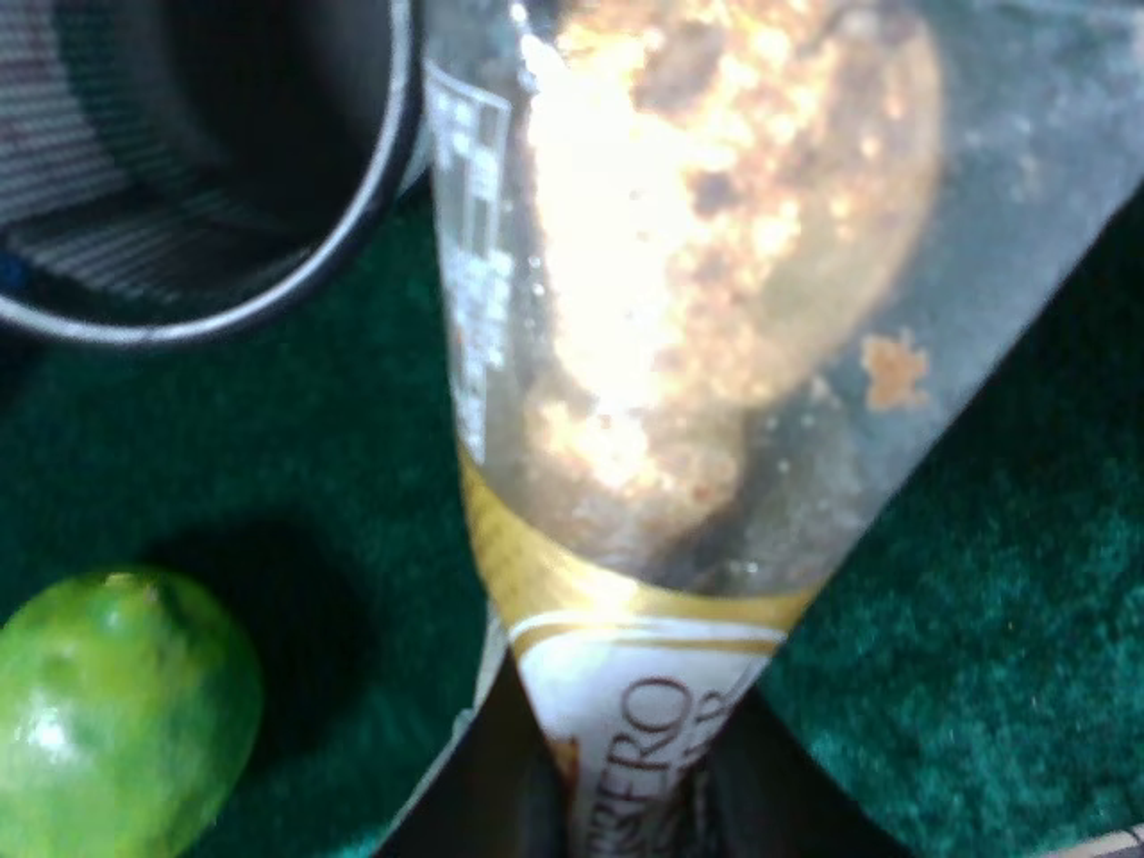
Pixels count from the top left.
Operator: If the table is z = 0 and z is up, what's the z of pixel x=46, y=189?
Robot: 62mm.
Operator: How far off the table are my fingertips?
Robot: 143mm.
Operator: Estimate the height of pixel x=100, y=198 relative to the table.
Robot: 51mm.
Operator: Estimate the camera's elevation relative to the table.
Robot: 245mm.
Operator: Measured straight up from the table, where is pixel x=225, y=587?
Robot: 0mm.
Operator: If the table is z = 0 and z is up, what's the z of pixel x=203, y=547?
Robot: 0mm.
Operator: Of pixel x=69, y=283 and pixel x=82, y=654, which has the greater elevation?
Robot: Pixel x=69, y=283.
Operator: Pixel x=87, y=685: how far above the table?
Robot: 52mm.
